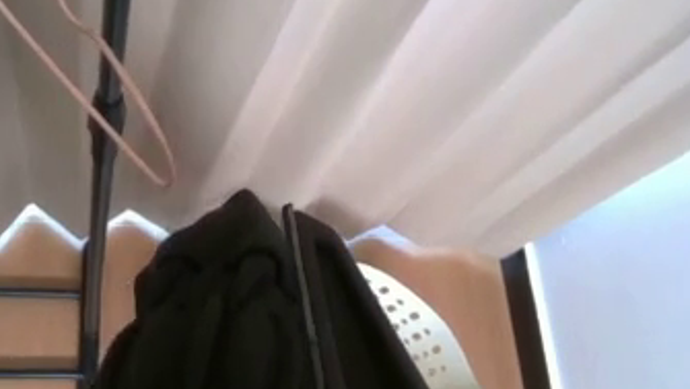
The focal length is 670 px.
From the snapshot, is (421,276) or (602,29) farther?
(421,276)

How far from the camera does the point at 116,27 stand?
0.441 meters

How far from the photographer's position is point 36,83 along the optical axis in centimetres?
87.9

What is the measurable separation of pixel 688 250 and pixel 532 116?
0.397 meters

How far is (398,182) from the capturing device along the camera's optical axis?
1.250 meters

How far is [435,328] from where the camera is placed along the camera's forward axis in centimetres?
114.7

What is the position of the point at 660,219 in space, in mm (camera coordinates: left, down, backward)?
(-542, 49, -1287)

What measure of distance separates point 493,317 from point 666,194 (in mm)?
454

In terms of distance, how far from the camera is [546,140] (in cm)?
114.5

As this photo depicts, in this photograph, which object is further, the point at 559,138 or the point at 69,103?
the point at 559,138

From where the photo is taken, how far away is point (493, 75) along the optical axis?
0.940m

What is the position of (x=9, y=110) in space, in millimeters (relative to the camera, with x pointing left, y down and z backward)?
(502, -130, -940)

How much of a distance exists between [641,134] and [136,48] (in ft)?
2.604

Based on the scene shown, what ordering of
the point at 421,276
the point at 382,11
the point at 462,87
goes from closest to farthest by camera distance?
1. the point at 382,11
2. the point at 462,87
3. the point at 421,276

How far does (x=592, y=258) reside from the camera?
1416 mm

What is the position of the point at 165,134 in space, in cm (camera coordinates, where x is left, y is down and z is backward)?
(28.5, -9.6, -103.7)

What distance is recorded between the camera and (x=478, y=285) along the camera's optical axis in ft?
5.214

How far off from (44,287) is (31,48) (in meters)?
0.576

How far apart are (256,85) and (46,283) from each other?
67.3 centimetres

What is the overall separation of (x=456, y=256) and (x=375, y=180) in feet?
1.484

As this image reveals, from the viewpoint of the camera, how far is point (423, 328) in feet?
3.820

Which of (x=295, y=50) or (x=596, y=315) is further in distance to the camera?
(x=596, y=315)

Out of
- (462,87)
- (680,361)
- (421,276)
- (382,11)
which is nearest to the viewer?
(382,11)
